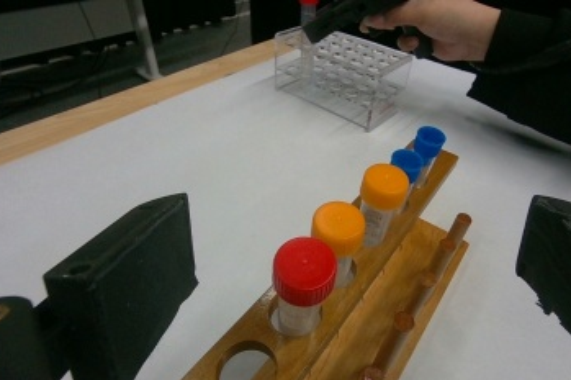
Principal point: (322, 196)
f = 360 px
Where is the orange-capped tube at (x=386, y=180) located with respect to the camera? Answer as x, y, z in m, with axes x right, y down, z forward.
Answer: (0.029, -0.007, 0.161)
